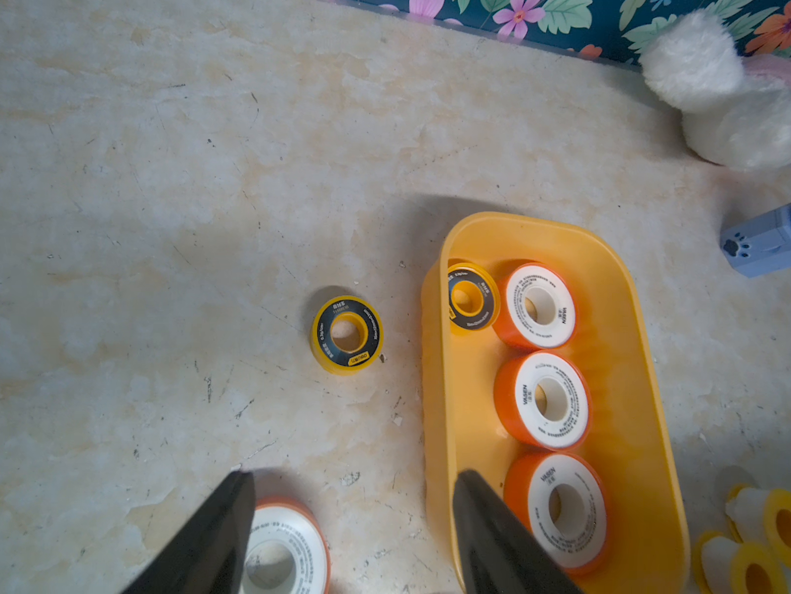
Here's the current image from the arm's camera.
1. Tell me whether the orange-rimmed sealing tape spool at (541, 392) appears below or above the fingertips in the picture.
Above.
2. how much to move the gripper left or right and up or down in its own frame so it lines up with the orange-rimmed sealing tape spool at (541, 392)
Right: 14.5 centimetres; down: 9.7 centimetres.
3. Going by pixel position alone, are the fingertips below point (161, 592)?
No.
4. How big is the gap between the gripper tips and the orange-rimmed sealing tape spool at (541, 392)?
22.6 centimetres.
